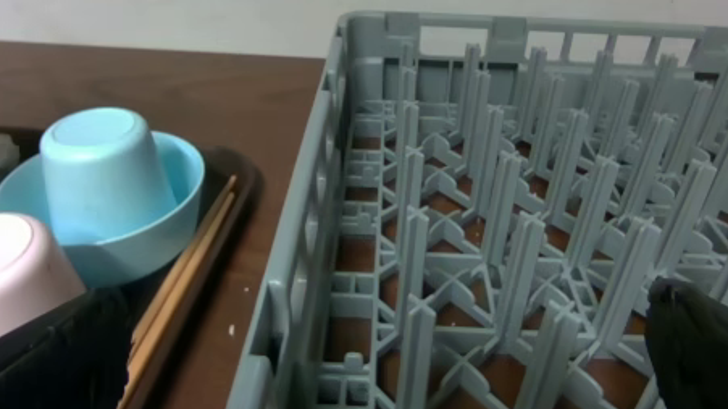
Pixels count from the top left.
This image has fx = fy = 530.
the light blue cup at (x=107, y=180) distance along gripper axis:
17.0 centimetres
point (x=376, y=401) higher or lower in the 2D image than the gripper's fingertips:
lower
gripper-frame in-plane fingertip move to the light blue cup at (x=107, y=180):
left: 14.4 centimetres, down: 6.5 centimetres
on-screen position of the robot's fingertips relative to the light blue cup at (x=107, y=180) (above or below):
below
